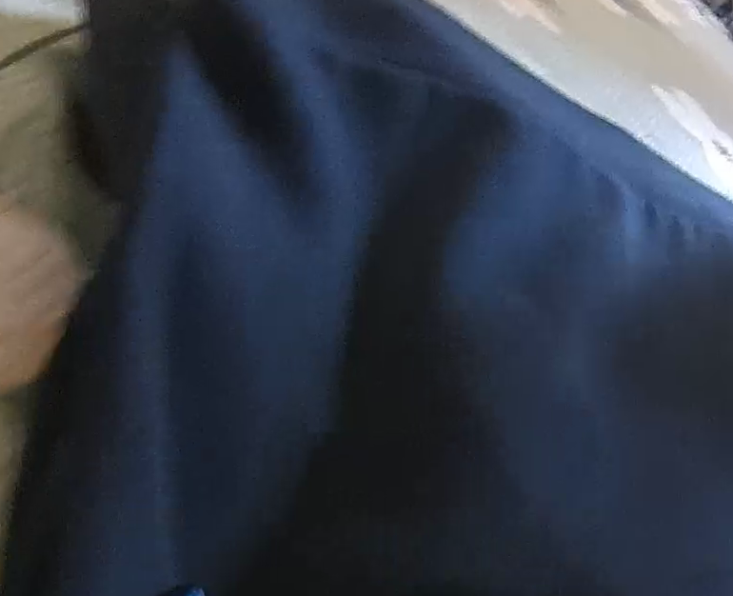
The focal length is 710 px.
[INFO] the surface at (35, 32) observed depth: 276 mm
[INFO] the surface at (384, 101) camera range: 260 mm
[INFO] spatial distance the surface at (47, 526) to the surface at (170, 155): 107 mm
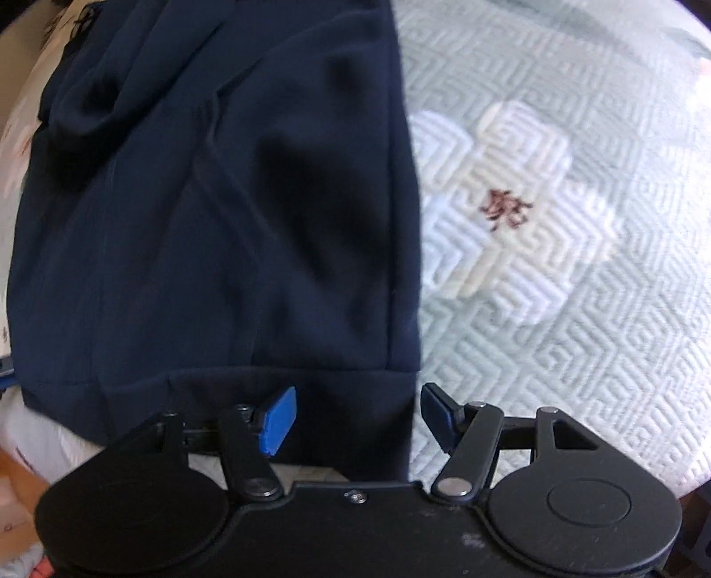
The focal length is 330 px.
[INFO] the surface at (597, 311) observed depth: 155 mm
[INFO] the surface at (173, 122) camera range: 195 mm
[INFO] spatial distance the surface at (509, 93) to the surface at (604, 274): 126 mm
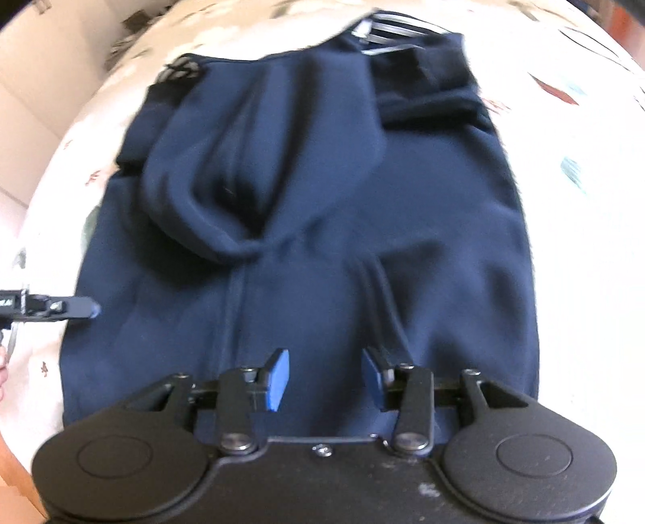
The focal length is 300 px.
[INFO] the surface at (176, 321) observed depth: 257 mm
[INFO] the surface at (221, 288) camera range: 254 mm
[INFO] spatial distance the surface at (200, 86) to the surface at (221, 288): 275 mm
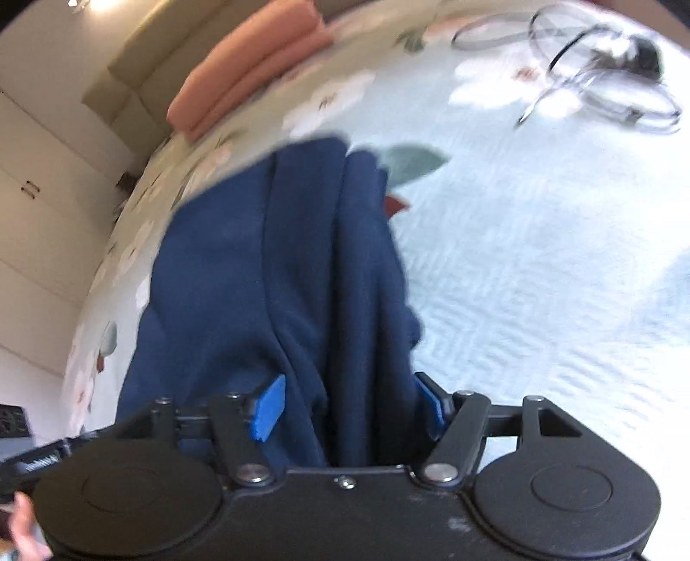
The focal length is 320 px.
[INFO] the surface at (528, 106) observed depth: 246 mm
[INFO] the surface at (85, 200) camera range: 1492 mm
[INFO] spatial distance the surface at (325, 113) to the surface at (528, 106): 325 mm
